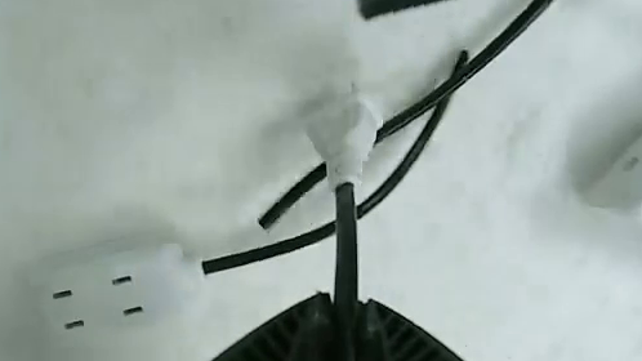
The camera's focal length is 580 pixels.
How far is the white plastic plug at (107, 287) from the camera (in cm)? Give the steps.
Physical size ≈ 5.9 cm
Edges: (40, 303), (200, 267)
Apparent size = sqrt((200 - 40)^2 + (303 - 267)^2) = 164 px
Distance = focal length * physical size / apparent size = 580 * 5.9 / 164 = 20.9 cm
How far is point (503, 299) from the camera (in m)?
0.23
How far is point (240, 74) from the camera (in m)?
0.21
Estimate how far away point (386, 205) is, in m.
0.22
